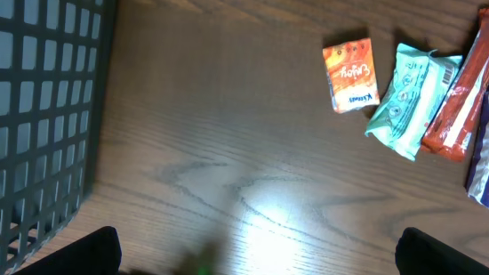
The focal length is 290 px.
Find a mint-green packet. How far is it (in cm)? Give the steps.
Pixel: (424, 73)
Opposite edges: (390, 85), (437, 108)
Size in pixels = √((437 - 390)² + (108 - 85)²) = 52 px
Physical size ≈ 5.6 cm
Depth = focal length · physical size / size in pixels = 290 · 5.6 / 52 = 31.2 cm
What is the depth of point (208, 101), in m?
0.37
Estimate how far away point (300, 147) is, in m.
0.37
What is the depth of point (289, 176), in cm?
38.1
